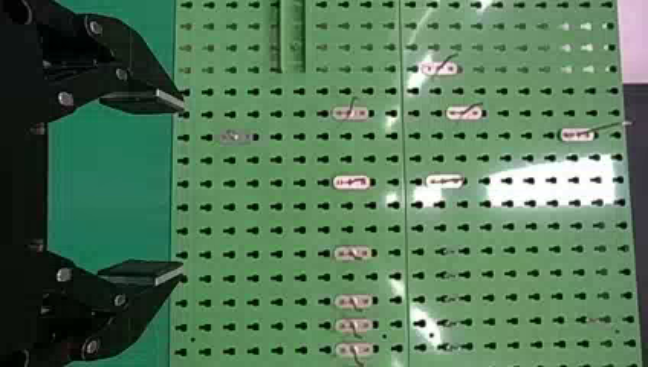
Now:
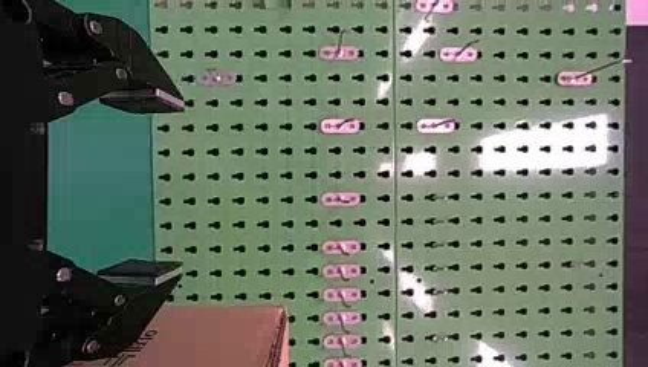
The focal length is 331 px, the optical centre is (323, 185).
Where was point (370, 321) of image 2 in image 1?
out of view
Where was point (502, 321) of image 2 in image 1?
out of view
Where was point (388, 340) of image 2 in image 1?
out of view
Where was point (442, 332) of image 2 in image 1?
out of view
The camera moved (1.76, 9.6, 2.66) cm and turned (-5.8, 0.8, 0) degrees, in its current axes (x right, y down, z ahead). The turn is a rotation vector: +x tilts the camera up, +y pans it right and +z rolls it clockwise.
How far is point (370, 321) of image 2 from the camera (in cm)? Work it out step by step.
In image 1: out of view, so can't triangulate
Depth by eye: about 71.6 cm
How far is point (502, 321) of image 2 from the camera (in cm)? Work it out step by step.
In image 1: out of view, so can't triangulate
Depth by eye: about 72.5 cm
